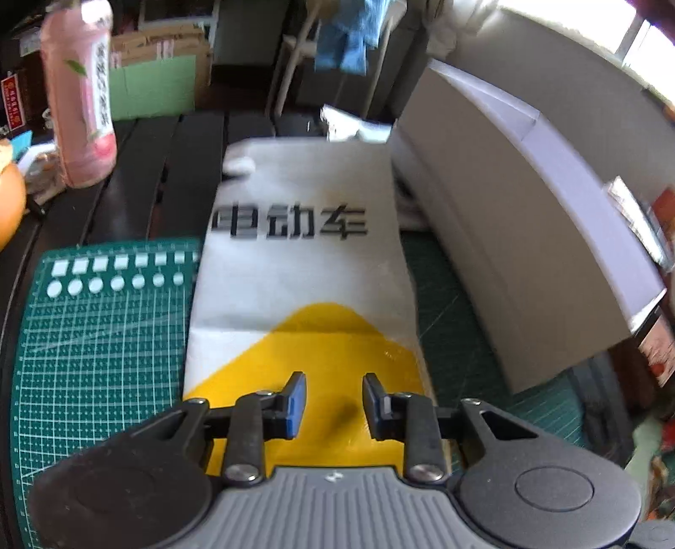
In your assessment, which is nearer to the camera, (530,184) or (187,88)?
(530,184)

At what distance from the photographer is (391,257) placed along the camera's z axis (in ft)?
0.762

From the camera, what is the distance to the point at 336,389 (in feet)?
0.562

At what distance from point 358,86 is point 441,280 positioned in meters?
1.437

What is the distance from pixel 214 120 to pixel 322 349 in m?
0.311

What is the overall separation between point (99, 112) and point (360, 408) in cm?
30.3

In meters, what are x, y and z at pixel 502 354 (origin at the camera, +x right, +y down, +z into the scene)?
(0.129, 0.038, 0.215)

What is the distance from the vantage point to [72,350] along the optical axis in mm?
138

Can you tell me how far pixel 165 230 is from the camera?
0.678 feet

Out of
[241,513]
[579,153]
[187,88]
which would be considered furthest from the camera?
[187,88]

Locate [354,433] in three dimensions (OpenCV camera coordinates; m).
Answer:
(0.010, 0.066, 0.153)

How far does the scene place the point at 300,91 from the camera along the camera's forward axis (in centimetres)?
127.6

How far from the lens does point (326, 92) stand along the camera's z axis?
4.195 ft

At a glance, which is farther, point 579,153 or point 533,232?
point 579,153

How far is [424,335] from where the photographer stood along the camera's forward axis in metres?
0.215

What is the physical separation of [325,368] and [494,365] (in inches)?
5.36

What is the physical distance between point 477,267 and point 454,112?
13.6cm

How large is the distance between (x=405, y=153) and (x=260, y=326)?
0.226 m

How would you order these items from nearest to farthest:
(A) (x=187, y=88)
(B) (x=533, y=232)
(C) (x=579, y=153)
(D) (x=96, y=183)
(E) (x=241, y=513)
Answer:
(E) (x=241, y=513)
(B) (x=533, y=232)
(D) (x=96, y=183)
(C) (x=579, y=153)
(A) (x=187, y=88)

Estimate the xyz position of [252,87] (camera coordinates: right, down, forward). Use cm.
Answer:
(-48.5, -127.5, 146.1)

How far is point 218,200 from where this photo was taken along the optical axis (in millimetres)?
223

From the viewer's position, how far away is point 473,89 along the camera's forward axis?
25.2cm

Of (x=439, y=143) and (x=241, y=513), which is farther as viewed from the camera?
(x=439, y=143)
